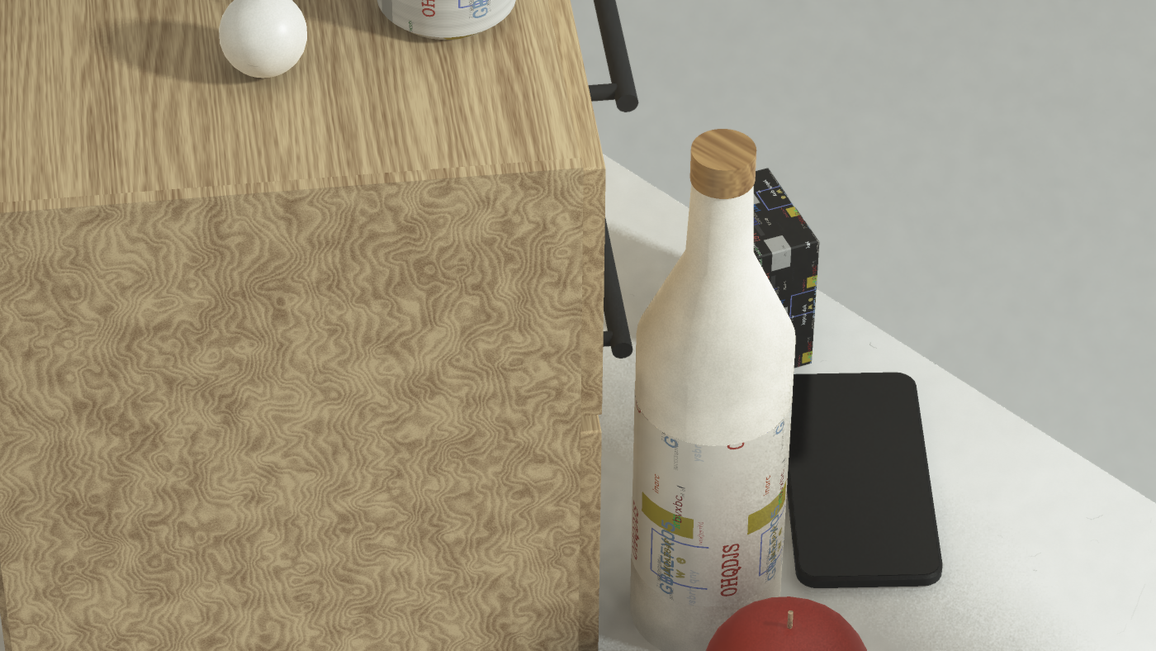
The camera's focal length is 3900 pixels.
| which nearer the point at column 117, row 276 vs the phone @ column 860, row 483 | point at column 117, row 276 |
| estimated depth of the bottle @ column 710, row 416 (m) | 1.84 |
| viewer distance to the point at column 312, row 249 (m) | 1.73 |
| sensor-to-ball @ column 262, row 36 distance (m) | 1.74 |
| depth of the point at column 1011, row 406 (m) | 3.06 |
